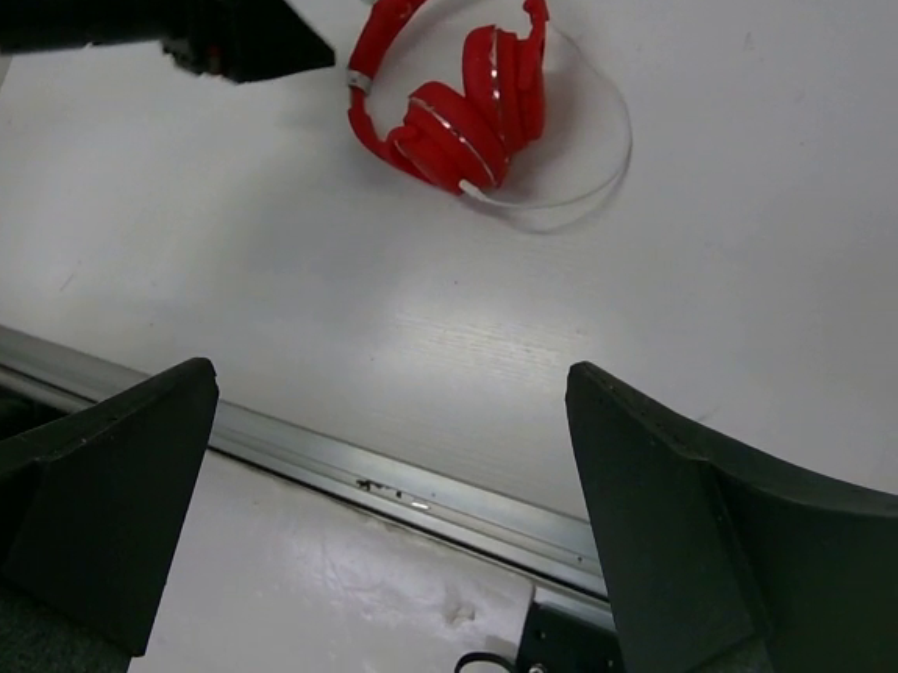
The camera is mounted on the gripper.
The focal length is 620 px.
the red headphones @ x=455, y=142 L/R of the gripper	right
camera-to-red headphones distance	40.6 centimeters
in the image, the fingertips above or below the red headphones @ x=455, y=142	below
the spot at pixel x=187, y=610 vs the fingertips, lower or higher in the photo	lower
